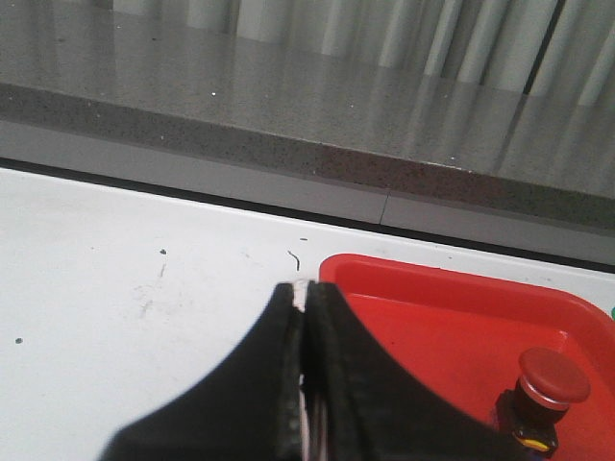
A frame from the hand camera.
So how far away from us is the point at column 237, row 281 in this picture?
Approx. 42.0 centimetres
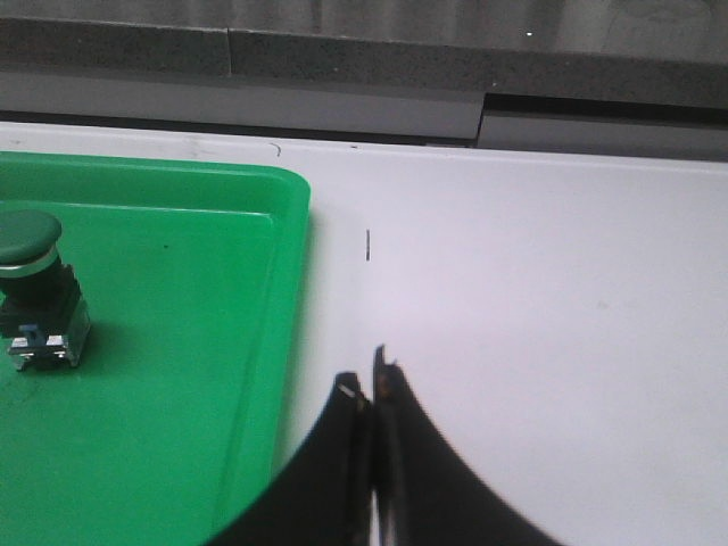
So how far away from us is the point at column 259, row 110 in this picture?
Approx. 50.9 centimetres
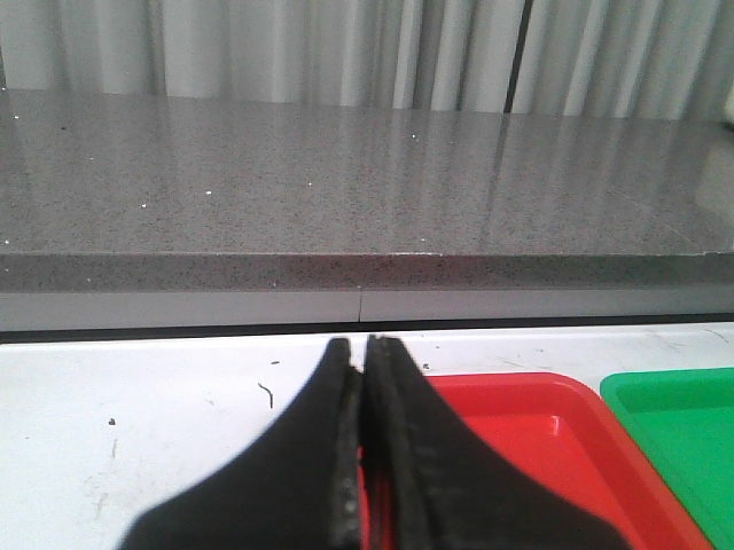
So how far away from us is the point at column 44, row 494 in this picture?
Approx. 39.6 centimetres
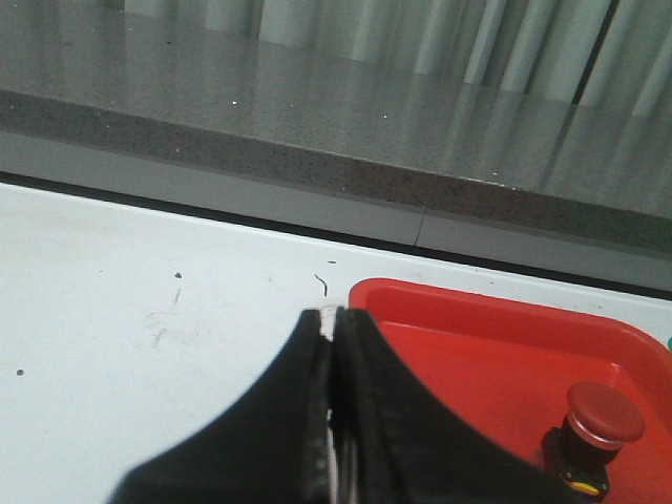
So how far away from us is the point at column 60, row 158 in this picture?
Approx. 52.1 centimetres
